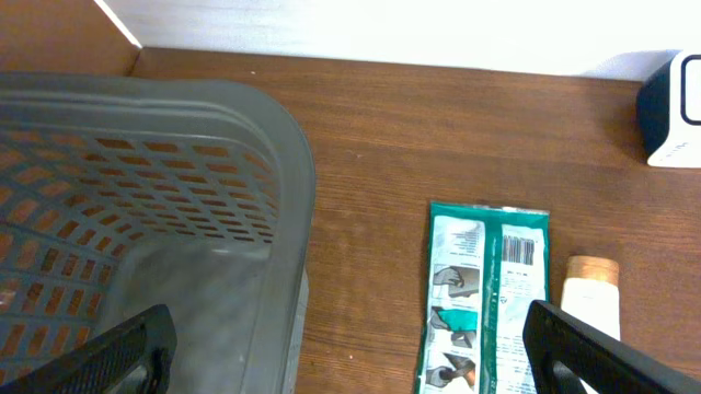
What's the z-distance of the grey plastic basket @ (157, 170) from the camera? No need to be exact.
roughly 27 cm

Left or right of the gripper: the grey plastic basket?
left

How far should the hand move laterally to line up with the green packet? No need to be exact.
16 cm to the right

